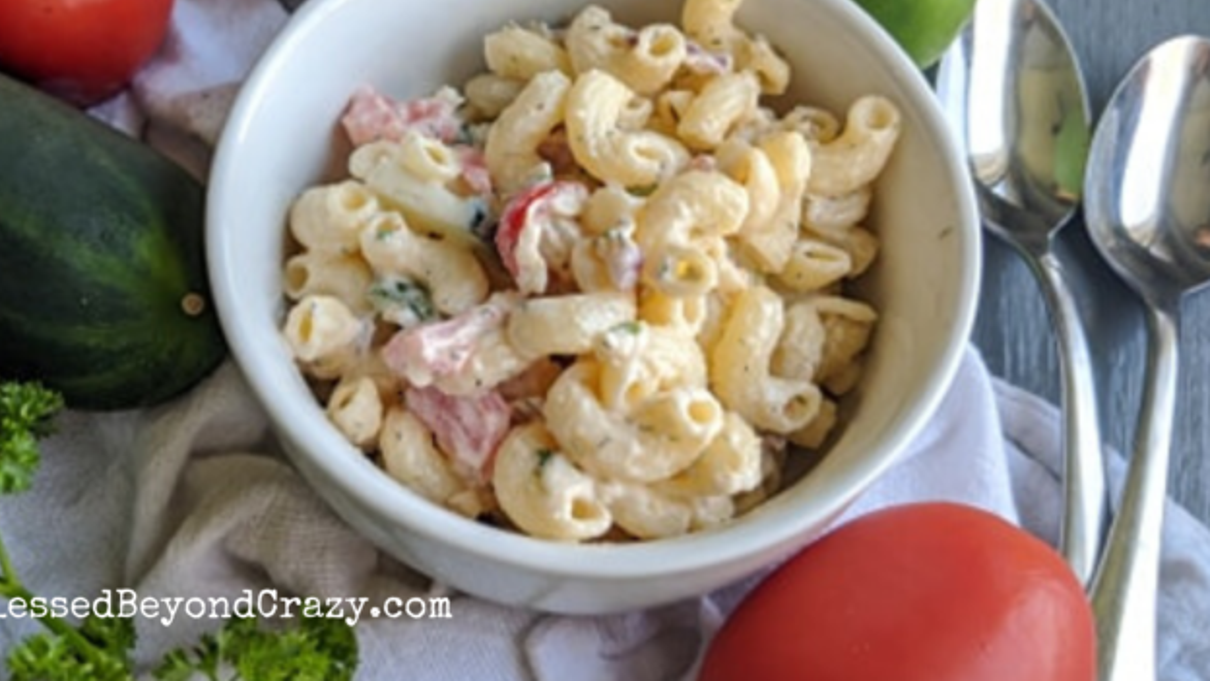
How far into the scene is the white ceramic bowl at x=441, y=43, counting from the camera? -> about 52.0 centimeters
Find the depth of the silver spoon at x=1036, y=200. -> about 53.3 centimeters
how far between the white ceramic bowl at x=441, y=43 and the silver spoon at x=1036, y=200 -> about 11.5 centimeters
